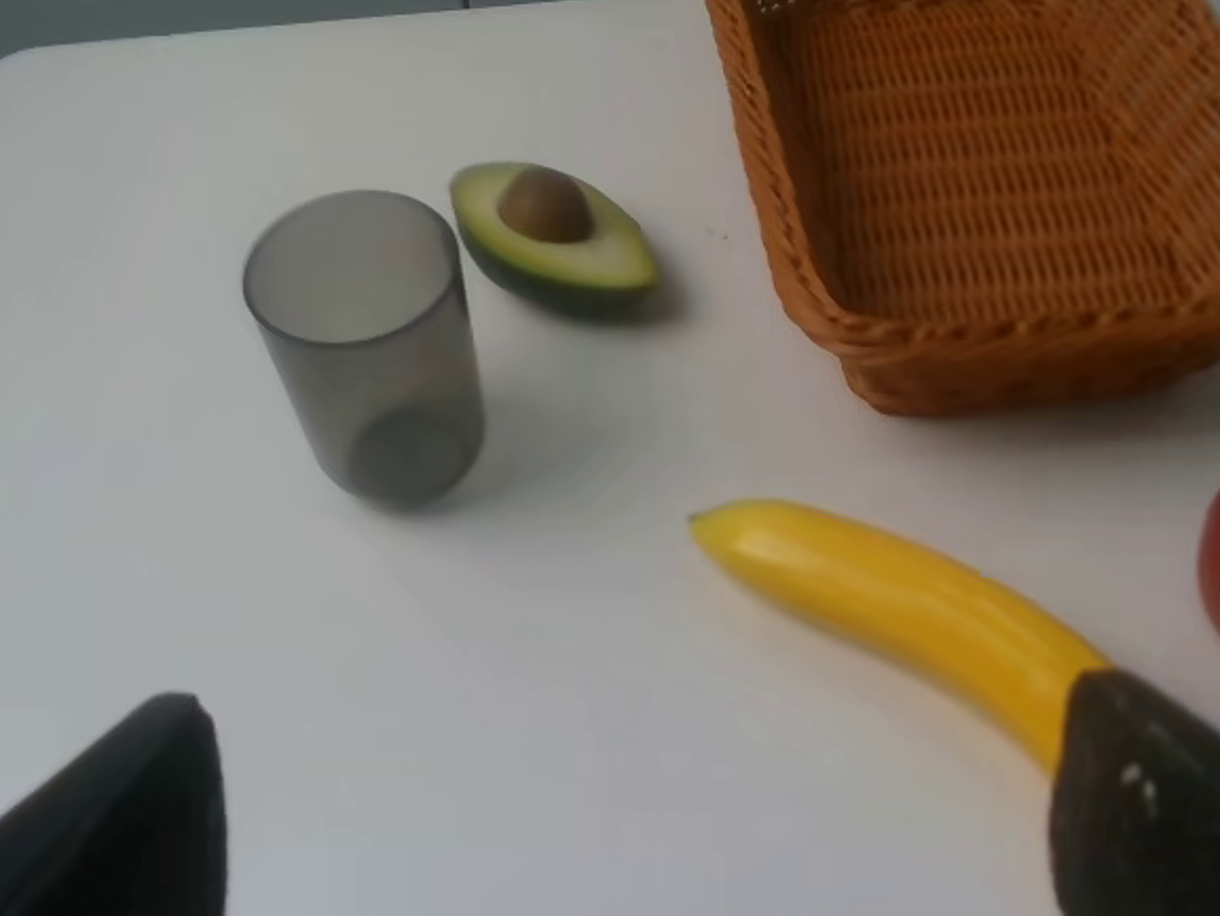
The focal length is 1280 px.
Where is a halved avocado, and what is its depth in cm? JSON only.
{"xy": [550, 237], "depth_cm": 49.8}
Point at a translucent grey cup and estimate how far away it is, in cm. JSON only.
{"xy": [366, 345], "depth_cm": 38.6}
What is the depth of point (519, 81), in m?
0.617
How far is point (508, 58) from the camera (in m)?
0.628
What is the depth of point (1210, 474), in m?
0.457
